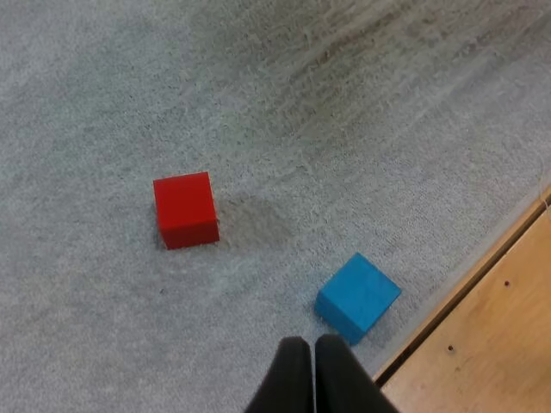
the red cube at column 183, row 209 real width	3.9 cm
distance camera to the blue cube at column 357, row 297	33.9 cm
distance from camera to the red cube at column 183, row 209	36.3 cm
